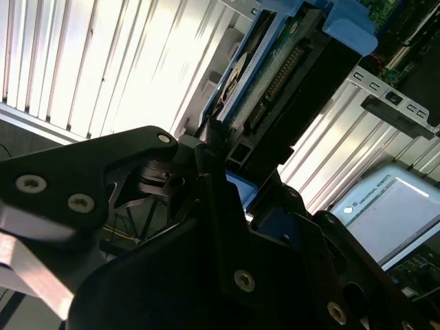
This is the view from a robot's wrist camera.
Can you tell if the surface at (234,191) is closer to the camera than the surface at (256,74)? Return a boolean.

True

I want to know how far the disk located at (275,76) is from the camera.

11.0 cm

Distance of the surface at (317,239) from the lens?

9.2 cm

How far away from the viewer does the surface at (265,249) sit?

8.5 cm

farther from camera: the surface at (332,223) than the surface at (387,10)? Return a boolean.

False

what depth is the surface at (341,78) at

10.3 cm

